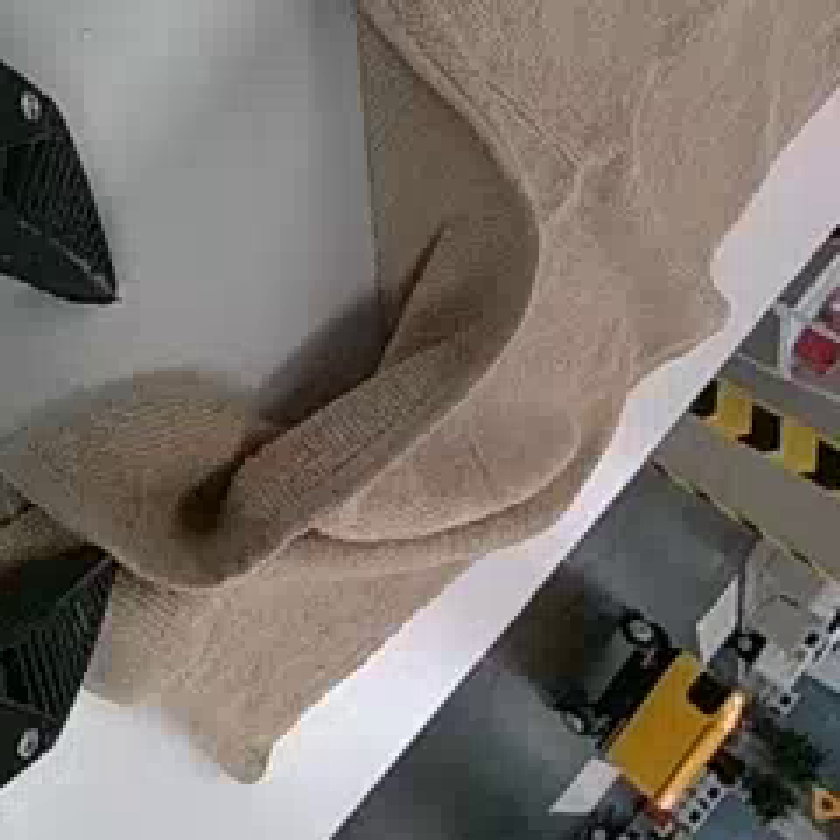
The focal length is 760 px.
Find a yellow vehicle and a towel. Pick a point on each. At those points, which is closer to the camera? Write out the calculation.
Yellow vehicle: at (663, 719), depth ≈ 404.0 cm
Towel: at (586, 120), depth ≈ 29.1 cm
Comparison: 29.1 < 404.0
Closer: towel
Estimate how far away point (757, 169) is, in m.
0.410
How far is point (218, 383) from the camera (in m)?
0.240
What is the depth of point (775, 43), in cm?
35.6
